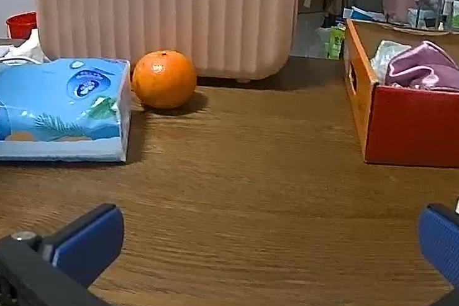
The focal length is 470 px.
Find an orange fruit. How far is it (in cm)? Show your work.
Pixel: (163, 79)
Endpoints: (164, 50), (164, 110)
Size in the image = 110 - 50 = 60 px
True size ≈ 5.9 cm
Depth = focal length × true size / size in the image = 470 × 5.9 / 60 = 46.2 cm
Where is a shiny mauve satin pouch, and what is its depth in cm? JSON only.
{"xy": [423, 65], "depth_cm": 38.0}
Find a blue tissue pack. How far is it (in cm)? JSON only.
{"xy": [48, 109], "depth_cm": 32.6}
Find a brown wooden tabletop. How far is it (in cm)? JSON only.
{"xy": [262, 162], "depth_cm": 37.1}
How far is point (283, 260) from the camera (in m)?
0.267
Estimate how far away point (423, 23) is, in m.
2.264
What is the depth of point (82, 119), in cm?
32.8
